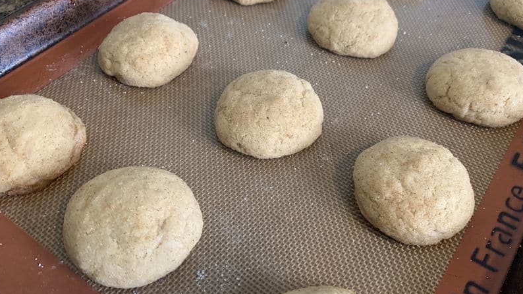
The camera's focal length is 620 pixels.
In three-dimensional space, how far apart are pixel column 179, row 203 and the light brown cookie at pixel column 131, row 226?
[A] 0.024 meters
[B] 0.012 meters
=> A
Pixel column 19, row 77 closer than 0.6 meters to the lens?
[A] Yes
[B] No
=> A
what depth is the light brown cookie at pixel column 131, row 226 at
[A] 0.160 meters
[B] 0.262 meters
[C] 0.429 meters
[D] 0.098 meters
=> B
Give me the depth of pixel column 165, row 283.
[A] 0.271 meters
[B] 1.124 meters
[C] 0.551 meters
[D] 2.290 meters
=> A
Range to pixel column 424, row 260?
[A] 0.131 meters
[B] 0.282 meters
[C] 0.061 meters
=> B
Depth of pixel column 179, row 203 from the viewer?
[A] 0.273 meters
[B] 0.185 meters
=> A
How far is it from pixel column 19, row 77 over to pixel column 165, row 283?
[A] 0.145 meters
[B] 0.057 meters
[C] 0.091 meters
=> A
